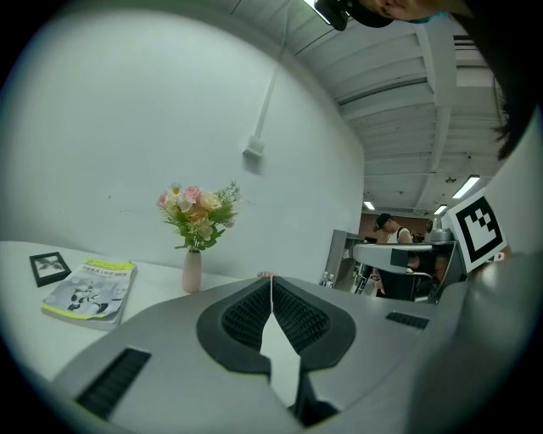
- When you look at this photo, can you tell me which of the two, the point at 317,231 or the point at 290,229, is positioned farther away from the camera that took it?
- the point at 317,231
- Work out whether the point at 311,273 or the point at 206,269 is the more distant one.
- the point at 311,273
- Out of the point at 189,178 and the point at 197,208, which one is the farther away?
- the point at 189,178
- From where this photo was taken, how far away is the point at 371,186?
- 3243 millimeters
